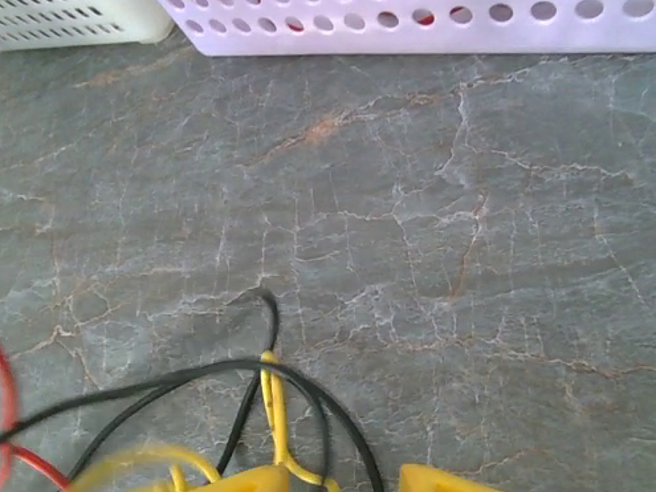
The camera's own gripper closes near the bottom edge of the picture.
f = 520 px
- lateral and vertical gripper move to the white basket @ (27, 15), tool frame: 17.9 centimeters left and 8.8 centimeters up.
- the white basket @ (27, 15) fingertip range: 32.9 centimeters.
